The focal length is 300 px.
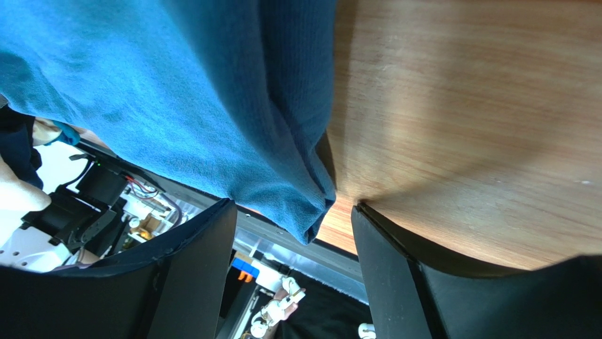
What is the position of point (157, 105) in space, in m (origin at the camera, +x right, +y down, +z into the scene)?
(-0.054, -0.025, 0.118)

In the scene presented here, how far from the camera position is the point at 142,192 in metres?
0.534

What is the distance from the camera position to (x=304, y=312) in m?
1.031

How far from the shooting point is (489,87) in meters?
0.057

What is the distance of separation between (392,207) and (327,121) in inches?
2.50

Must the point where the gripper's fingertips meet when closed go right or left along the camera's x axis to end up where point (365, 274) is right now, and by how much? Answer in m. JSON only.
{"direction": "right", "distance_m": 0.030}

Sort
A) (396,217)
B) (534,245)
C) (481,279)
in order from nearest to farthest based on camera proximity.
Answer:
(481,279)
(534,245)
(396,217)

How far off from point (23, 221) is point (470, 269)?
21.97 inches

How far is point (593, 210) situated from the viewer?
0.074 meters

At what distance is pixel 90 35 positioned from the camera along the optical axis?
0.095 metres

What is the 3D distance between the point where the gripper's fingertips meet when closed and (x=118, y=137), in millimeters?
100

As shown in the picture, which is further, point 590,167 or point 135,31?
point 135,31

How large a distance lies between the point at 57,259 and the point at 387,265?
0.509 meters

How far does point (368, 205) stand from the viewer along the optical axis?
0.144 metres

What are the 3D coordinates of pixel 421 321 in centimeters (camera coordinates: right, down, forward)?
(2.9, 3.5, 7.0)

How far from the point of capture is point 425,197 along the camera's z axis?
110mm

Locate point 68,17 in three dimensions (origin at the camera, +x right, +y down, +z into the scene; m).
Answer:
(-0.070, -0.047, 0.092)

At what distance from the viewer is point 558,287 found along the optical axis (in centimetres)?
3.7

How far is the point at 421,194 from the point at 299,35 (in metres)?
0.075

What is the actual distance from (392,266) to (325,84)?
0.189ft

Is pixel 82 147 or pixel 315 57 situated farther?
pixel 82 147

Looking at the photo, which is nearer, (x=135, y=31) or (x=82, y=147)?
(x=135, y=31)

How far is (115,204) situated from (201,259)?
524mm

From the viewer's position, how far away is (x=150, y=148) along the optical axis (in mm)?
155

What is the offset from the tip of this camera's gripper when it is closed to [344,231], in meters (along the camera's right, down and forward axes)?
(0.034, 0.028, 0.068)

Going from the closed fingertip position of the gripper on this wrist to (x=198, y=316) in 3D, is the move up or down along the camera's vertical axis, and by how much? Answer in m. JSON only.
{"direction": "down", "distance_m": 0.029}

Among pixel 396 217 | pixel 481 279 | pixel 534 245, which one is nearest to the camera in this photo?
pixel 481 279
